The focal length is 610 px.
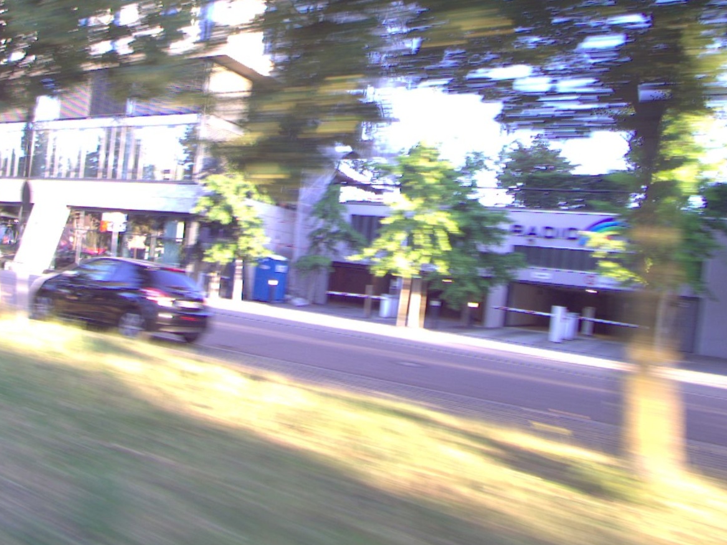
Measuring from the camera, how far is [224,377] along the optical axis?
7931mm

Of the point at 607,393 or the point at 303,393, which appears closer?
the point at 303,393

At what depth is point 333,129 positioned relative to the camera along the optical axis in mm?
4755

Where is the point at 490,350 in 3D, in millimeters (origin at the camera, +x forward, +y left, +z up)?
(17295, -3512, -2090)

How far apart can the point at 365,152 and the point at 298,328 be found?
12652 millimetres

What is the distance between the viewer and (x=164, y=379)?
728 centimetres

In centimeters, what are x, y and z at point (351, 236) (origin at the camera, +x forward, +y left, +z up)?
(2992, 61, 169)

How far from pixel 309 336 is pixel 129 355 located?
26.0 ft

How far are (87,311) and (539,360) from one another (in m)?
10.7

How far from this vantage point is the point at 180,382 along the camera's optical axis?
23.9 ft

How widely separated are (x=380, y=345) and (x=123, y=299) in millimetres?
6994

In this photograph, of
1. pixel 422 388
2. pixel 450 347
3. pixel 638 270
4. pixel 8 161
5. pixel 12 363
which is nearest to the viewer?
pixel 638 270

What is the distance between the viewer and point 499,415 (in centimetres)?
832

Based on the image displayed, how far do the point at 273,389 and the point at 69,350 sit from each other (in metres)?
3.13

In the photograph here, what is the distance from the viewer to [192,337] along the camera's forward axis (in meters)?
12.2

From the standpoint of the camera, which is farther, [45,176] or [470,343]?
[45,176]

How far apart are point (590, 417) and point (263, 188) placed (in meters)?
6.32

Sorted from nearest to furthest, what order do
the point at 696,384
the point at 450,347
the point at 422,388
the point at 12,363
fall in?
the point at 12,363 → the point at 422,388 → the point at 696,384 → the point at 450,347

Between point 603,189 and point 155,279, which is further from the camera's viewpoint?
point 603,189

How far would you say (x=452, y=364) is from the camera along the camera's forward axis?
13.5 metres

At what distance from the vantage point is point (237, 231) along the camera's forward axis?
86.3 feet

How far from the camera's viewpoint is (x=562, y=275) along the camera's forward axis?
1123 inches

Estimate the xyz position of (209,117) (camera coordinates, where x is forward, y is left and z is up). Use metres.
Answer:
(5.72, 1.45, 1.39)
